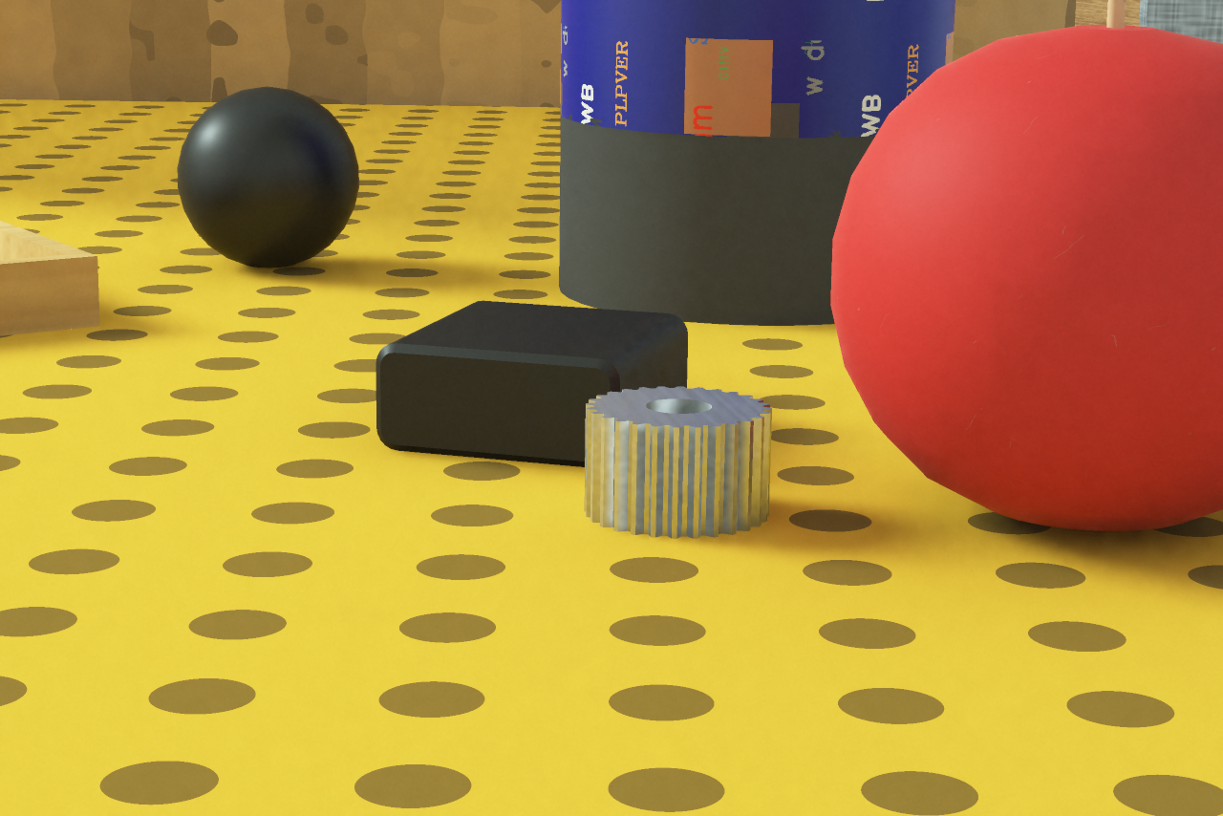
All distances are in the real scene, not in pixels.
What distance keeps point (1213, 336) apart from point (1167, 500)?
28mm

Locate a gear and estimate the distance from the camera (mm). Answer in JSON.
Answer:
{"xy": [677, 461], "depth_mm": 344}

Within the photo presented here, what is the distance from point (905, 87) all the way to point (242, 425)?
0.174 metres

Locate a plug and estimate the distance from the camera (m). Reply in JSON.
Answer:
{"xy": [519, 377], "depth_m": 0.385}

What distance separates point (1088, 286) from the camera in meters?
0.315

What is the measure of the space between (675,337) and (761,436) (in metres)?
0.066

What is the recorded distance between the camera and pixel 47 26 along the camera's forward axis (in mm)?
947

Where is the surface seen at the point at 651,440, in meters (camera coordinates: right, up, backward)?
(0.006, -0.005, -0.344)

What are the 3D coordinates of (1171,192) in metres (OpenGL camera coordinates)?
(0.074, 0.029, -0.315)

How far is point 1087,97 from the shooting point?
32.3 centimetres

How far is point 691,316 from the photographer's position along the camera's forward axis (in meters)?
0.510

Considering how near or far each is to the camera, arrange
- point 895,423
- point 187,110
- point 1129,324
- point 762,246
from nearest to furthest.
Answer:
point 1129,324 → point 895,423 → point 762,246 → point 187,110

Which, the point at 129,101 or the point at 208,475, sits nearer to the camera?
the point at 208,475

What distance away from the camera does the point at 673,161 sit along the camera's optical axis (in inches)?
19.85

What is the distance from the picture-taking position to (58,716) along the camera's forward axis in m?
0.271

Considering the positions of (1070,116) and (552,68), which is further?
(552,68)

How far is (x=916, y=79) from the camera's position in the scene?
1.674ft

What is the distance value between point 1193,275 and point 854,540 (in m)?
0.064

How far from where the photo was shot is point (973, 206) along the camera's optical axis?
0.323m
